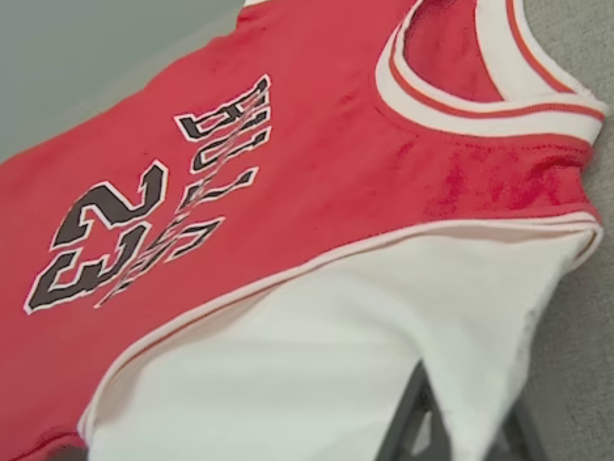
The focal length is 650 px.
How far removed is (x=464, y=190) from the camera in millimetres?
232

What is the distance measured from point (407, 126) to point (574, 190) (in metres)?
0.082

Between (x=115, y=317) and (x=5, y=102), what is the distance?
2.746 feet

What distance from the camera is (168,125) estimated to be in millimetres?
416

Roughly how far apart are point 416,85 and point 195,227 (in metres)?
0.122

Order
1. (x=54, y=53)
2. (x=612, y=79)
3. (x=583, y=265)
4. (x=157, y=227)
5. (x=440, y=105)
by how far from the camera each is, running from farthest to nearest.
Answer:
1. (x=54, y=53)
2. (x=157, y=227)
3. (x=440, y=105)
4. (x=612, y=79)
5. (x=583, y=265)

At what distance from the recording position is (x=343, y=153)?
0.939ft

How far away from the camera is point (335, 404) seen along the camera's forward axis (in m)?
0.145

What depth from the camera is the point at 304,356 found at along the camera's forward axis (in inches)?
6.10

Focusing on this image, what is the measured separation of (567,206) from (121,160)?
0.294 metres

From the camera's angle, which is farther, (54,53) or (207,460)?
(54,53)

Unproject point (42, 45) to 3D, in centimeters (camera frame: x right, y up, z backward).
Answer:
(-34.4, 24.1, -97.0)

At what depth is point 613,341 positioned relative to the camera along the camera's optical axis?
0.183 metres

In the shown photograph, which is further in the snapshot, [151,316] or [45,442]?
[151,316]

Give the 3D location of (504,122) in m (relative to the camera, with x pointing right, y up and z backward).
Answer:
(0.073, 0.041, -0.239)

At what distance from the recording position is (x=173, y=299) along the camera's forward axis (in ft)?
0.942

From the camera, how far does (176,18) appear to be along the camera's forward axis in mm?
920

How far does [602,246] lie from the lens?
0.200 m

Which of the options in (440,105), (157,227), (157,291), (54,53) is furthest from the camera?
(54,53)

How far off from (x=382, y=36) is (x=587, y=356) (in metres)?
0.198

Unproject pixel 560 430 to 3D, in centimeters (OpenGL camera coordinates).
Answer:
(7.5, -6.0, -17.9)

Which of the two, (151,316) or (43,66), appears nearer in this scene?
(151,316)

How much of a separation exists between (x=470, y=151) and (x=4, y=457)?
20.9 cm
